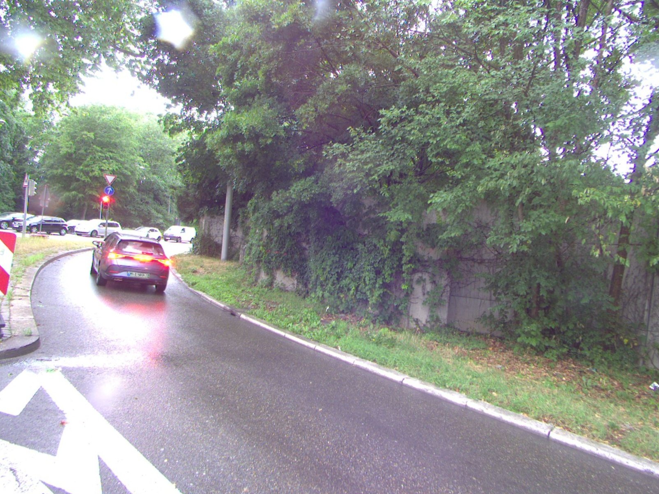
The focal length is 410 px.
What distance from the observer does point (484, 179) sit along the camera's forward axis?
5958 millimetres

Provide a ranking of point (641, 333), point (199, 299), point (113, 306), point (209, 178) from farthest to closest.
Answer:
point (209, 178) → point (199, 299) → point (113, 306) → point (641, 333)

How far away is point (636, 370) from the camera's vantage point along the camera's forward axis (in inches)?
274

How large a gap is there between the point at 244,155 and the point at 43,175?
56.3m

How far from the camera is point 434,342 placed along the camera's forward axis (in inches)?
320

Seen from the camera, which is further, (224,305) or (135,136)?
(135,136)

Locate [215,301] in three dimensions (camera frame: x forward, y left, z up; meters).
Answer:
(11.21, 3.13, -1.44)

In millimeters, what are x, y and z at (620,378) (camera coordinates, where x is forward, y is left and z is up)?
(6382, -4683, -2035)

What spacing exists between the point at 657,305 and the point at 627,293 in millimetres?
597

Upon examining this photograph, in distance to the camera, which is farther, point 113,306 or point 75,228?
point 75,228

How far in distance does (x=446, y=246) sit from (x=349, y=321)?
8.80 feet

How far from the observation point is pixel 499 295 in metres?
8.83

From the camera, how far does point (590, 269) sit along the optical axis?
7084 mm

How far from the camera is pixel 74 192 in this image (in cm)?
5246

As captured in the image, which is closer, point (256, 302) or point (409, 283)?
point (409, 283)

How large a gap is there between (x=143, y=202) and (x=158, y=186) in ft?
33.7

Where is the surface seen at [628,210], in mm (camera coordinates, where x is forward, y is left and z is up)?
(4657, -3472, 400)

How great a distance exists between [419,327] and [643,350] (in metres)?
4.15

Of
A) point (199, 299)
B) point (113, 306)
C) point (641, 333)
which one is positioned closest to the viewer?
point (641, 333)

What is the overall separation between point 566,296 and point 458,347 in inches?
85.4

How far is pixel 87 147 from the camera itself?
54051 millimetres

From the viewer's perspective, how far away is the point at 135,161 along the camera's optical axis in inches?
2224

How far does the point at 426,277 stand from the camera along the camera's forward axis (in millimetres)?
9379
